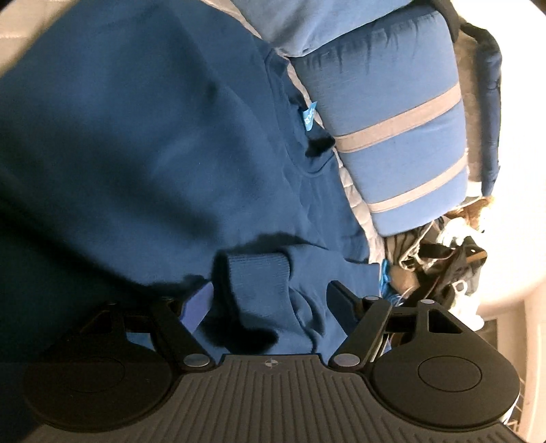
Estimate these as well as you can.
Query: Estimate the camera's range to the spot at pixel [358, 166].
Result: Approximately 50.2 cm.
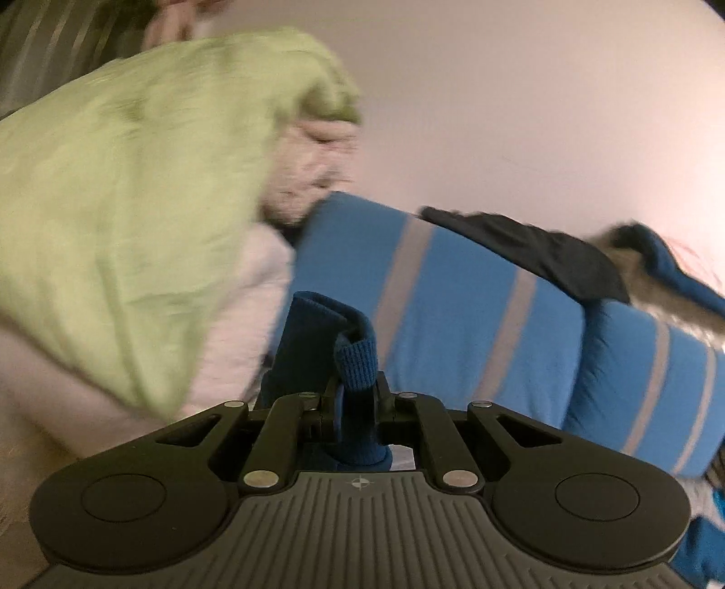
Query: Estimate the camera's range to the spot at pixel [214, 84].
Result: Approximately 26.7 cm.
